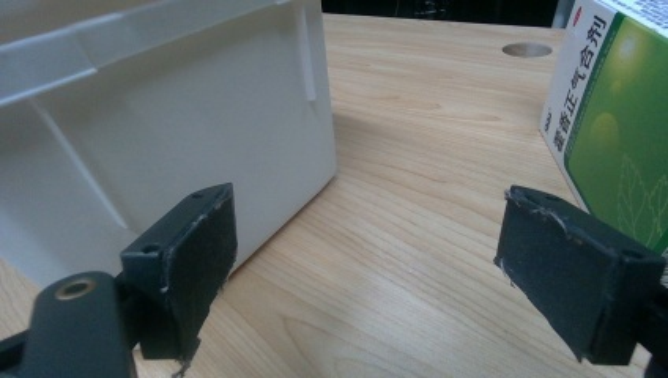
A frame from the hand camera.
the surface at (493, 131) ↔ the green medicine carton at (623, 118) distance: 0.108 meters.
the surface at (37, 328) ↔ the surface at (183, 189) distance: 0.087 meters.
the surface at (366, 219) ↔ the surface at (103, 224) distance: 0.130 meters.
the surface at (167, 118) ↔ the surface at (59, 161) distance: 0.035 meters.
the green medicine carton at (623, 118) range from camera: 0.151 meters.
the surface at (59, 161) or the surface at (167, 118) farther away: The surface at (167, 118).
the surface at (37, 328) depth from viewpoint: 0.051 meters.
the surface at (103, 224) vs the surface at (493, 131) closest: The surface at (103, 224).
